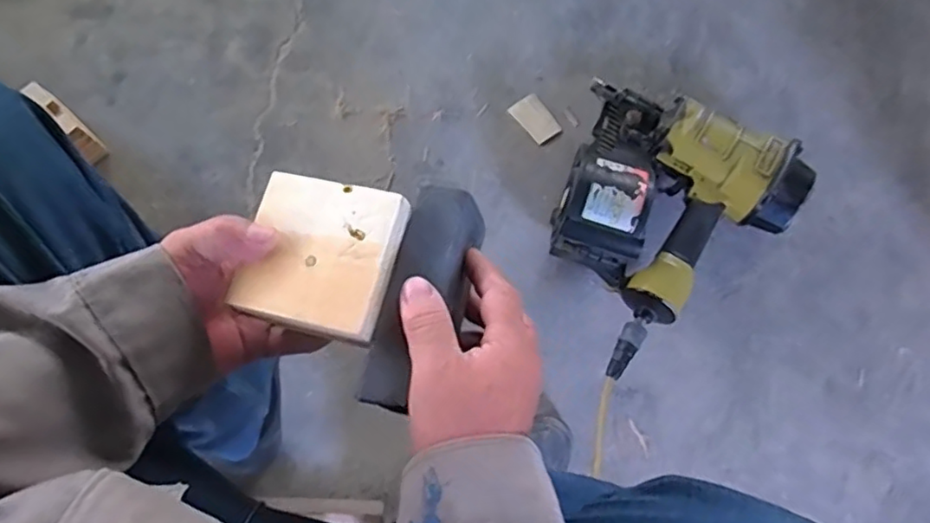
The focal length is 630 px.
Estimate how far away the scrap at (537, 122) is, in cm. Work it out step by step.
Endpoints: (519, 100), (551, 139)
Real size ≈ 7.4 cm
Size in pixels = √((551 - 519)² + (139 - 100)²) = 50 px
Depth = focal length · real size / size in pixels = 630 · 7.4 / 50 = 93.2 cm
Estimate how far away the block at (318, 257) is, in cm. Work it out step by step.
Endpoints: (339, 182), (294, 329)
Real size ≈ 9.5 cm
Size in pixels = √((339 - 294)² + (329 - 182)²) = 154 px
Depth = focal length · real size / size in pixels = 630 · 9.5 / 154 = 38.9 cm
